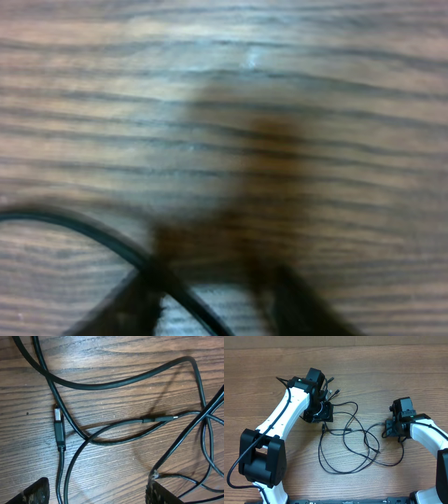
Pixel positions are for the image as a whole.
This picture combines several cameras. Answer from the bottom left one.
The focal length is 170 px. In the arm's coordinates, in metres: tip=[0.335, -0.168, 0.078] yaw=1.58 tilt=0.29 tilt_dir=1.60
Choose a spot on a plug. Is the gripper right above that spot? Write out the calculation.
Plug: at (58, 428)
Spot straight below the gripper: (76, 427)
Error right in the image ≈ -0.018 m
Error up in the image ≈ 0.001 m
Image right, in the arm's axes = (cos(yaw), sin(yaw)) = (cos(1.58), sin(1.58)) = (-0.009, 1.000)
Image up, in the arm's axes = (-sin(yaw), cos(yaw)) = (-1.000, -0.009)
Move = error right × image right + error up × image up = -0.018 × (-0.009, 1.000) + 0.001 × (-1.000, -0.009) = (-0.001, -0.018) m
Goal = tip + move = (0.335, -0.168) + (-0.001, -0.018) = (0.334, -0.186) m
Length of the move = √((-0.001)² + (-0.018)²) = 0.018 m
Lined up (within 0.02 m)? 0.018 < 0.02, so yes
